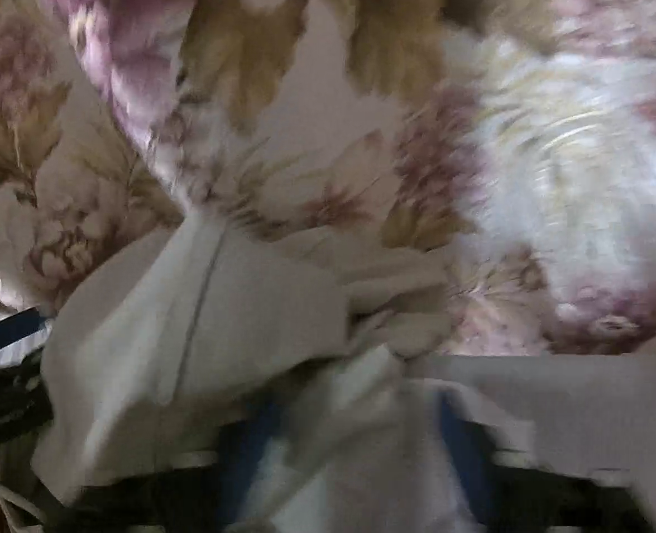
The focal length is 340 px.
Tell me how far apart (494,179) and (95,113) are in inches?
10.98

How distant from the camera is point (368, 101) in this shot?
15.0 cm

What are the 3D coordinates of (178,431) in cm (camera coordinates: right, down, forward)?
(-4.6, 4.8, 8.8)

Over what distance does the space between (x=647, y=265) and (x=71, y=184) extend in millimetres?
391

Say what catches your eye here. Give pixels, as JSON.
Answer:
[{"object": "white garment", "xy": [175, 338]}]

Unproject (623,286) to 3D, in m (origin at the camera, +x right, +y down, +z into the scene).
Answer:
(0.174, 0.007, 0.148)

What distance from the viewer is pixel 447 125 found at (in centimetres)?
18.4

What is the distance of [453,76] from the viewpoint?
0.514 feet

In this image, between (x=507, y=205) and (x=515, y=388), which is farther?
(x=507, y=205)

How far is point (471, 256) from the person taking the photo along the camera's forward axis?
26.8 cm

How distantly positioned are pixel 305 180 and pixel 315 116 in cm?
3.5

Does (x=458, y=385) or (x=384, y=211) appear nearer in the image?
(x=458, y=385)

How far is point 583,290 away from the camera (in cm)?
18.2

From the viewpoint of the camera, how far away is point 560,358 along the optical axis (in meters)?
0.121

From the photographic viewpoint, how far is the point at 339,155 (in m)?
0.164

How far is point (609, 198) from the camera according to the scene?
0.132m

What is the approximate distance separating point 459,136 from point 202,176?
0.147 metres

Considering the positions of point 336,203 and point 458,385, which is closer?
point 458,385
